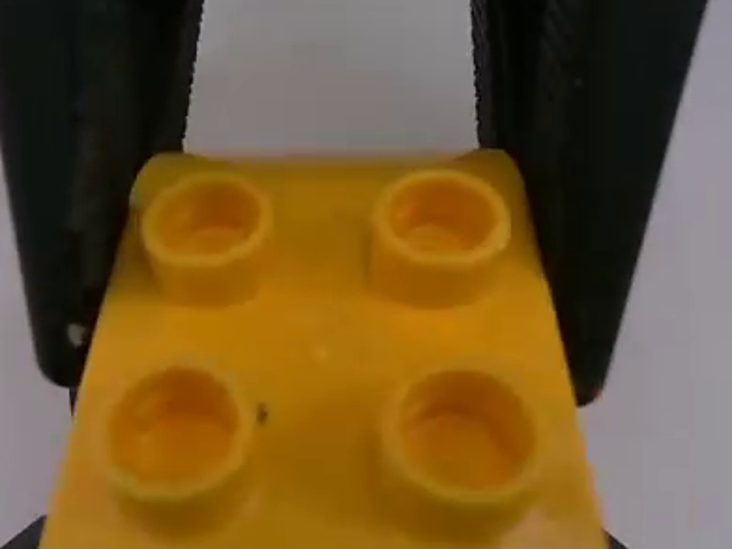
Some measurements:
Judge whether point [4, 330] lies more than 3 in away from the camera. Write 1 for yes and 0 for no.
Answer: 1
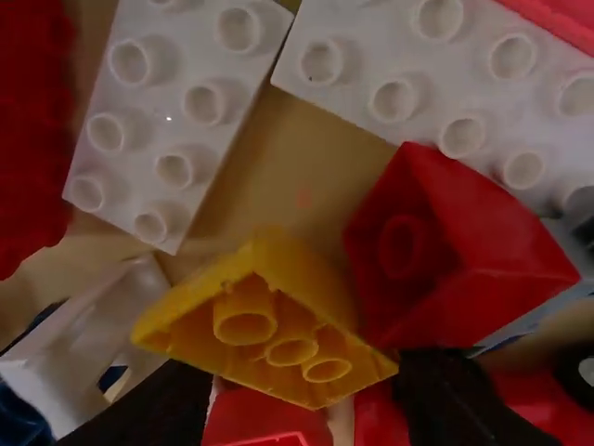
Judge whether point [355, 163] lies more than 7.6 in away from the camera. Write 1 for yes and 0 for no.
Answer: 0
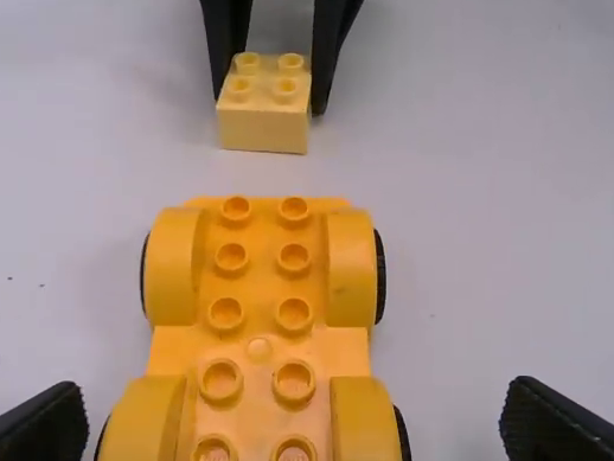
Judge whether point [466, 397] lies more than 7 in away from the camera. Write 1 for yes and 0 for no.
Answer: 0
